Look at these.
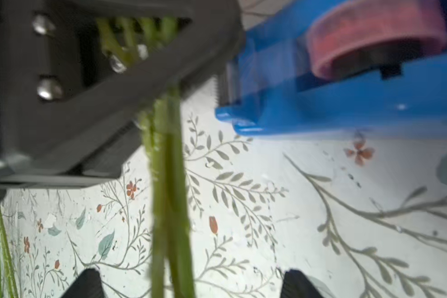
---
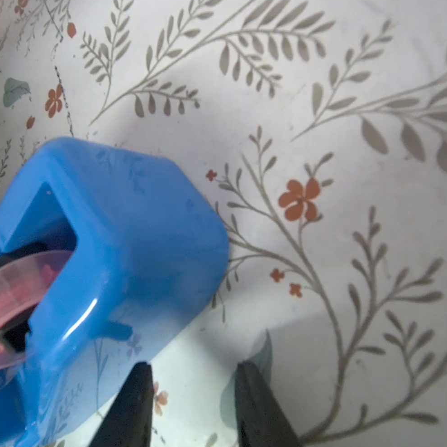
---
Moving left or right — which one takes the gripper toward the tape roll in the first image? right
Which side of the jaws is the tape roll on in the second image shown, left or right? left
